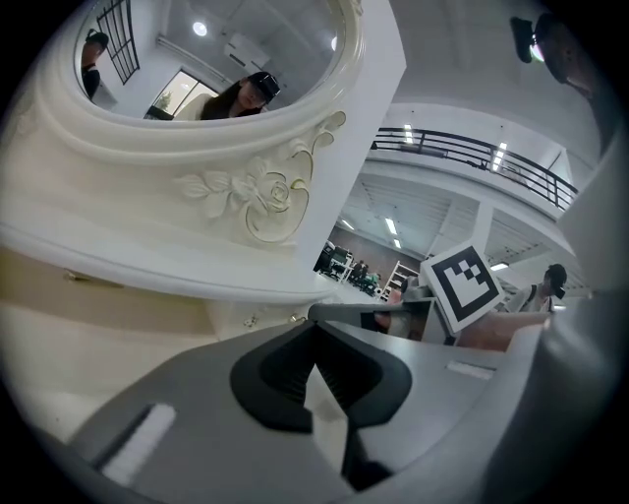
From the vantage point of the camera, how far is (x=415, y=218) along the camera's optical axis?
3.272 m

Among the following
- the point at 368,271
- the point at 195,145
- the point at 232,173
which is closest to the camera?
the point at 195,145

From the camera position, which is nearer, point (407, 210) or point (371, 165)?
point (371, 165)

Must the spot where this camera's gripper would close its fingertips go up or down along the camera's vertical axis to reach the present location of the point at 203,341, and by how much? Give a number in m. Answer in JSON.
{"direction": "down", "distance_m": 0.052}

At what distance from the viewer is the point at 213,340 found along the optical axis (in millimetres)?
140

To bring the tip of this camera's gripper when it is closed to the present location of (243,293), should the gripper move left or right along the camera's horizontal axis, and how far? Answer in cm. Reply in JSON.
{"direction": "left", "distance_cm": 6.6}

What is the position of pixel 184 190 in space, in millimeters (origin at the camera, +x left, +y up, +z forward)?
(161, 75, 142)

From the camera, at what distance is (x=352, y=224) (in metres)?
4.750

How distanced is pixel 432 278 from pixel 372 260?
192.85 inches

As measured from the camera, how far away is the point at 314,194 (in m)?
0.341

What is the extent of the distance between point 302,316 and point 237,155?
241 millimetres

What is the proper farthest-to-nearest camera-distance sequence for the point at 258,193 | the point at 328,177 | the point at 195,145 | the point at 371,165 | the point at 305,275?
1. the point at 371,165
2. the point at 328,177
3. the point at 305,275
4. the point at 258,193
5. the point at 195,145

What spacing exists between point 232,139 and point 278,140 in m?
0.071

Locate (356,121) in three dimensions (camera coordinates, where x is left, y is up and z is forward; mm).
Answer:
(-119, 364, 332)

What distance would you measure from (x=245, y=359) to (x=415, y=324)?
0.441 feet

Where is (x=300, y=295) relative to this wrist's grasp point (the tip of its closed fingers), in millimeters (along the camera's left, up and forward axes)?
(24, 2, 52)

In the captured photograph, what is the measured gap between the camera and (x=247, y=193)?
201 mm

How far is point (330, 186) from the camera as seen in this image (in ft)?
1.229

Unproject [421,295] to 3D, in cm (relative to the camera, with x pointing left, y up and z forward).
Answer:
(-10.2, -4.3, 12.0)

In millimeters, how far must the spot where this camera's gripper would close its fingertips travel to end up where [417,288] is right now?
101

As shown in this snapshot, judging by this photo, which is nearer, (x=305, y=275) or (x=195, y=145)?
(x=195, y=145)

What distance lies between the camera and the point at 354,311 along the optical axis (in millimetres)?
137

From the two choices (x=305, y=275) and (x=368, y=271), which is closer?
(x=305, y=275)

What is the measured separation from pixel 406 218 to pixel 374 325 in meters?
4.225

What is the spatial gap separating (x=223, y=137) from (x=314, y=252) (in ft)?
1.169

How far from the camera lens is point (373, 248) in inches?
183.65

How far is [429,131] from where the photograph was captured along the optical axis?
1.866 metres
